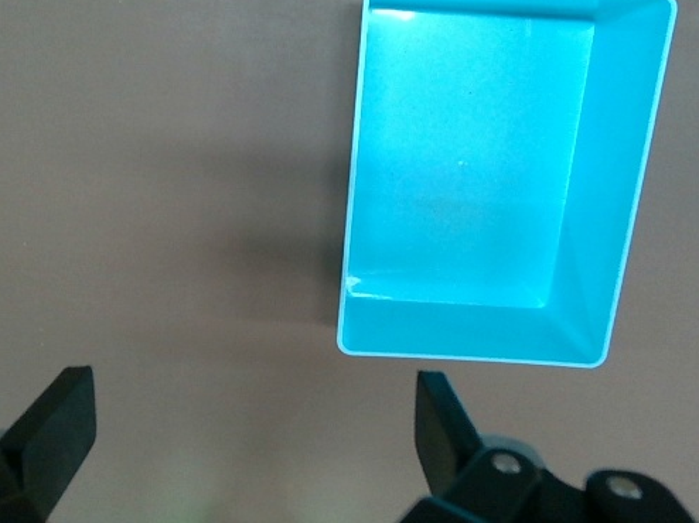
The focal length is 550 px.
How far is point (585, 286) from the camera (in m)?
0.52
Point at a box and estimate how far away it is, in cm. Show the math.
Location: (631, 184)
Edge pixels: (351, 161), (641, 184)
Span in the image = √((641 - 351)² + (184 - 161)²) = 291 px
Real span ≈ 25.5 cm
Distance = focal length × real span / span in the image = 550 × 25.5 / 291 = 48.2 cm
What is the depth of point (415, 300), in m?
0.58
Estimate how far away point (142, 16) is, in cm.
52.6
